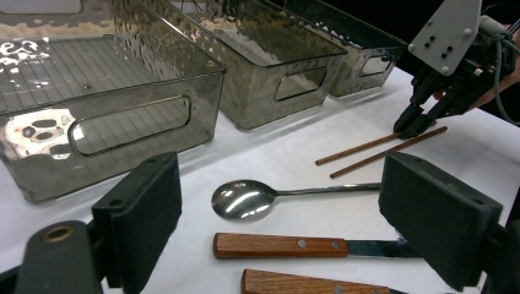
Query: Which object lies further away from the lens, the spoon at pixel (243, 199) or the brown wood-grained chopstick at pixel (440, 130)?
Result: brown wood-grained chopstick
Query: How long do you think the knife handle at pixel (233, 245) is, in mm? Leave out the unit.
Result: 97
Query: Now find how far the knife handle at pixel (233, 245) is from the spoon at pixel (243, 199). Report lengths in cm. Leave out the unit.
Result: 4.7
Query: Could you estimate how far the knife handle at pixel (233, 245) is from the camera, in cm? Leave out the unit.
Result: 17.7
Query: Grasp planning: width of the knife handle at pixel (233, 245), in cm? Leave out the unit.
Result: 1.3
